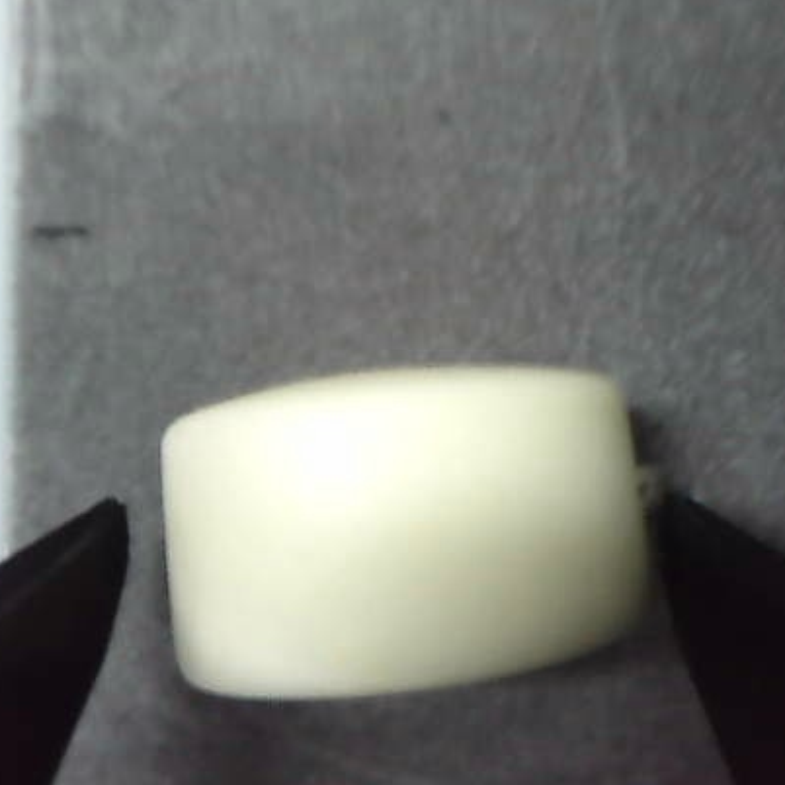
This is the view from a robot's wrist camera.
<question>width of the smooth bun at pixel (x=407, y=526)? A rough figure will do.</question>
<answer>34 mm.</answer>
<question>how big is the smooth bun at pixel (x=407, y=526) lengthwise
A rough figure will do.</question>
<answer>60 mm.</answer>
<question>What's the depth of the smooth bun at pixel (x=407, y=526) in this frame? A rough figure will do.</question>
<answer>94 mm.</answer>
